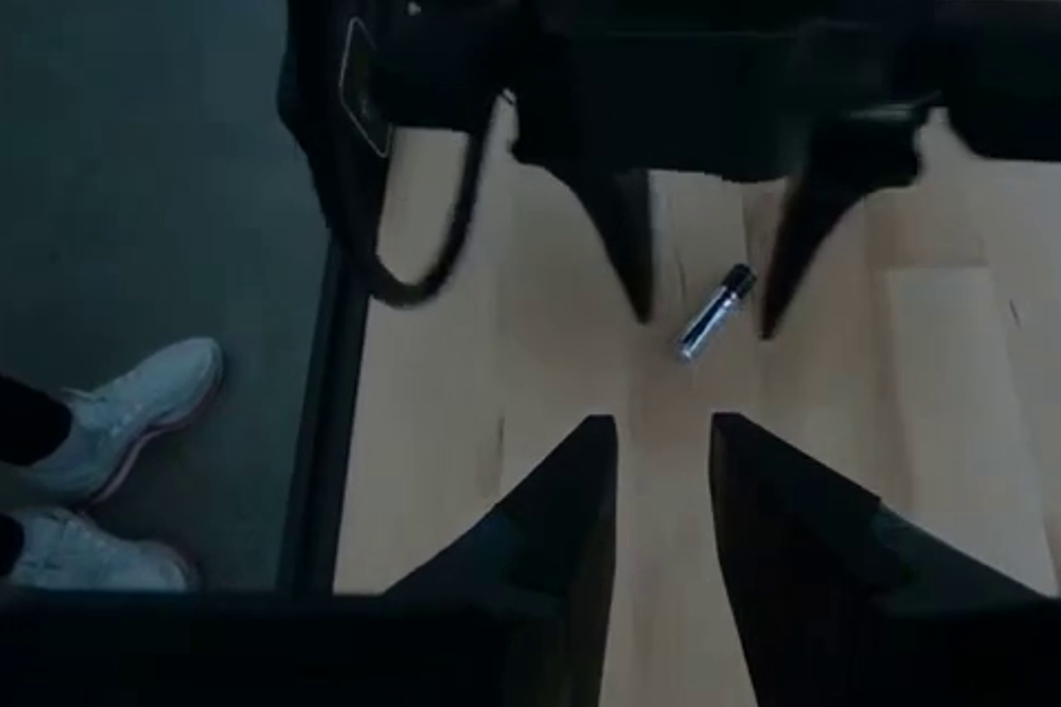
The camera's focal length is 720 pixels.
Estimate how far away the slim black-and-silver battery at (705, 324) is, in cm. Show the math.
True span ~ 4.5 cm
Endpoints: (680, 358), (749, 268)
Span in the image = sqrt((749 - 680)**2 + (358 - 268)**2) = 113 px
Depth = focal length * true span / span in the image = 720 * 4.5 / 113 = 28.7 cm
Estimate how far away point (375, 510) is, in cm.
25.5
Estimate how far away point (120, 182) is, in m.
1.385
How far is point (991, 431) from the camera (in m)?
0.251
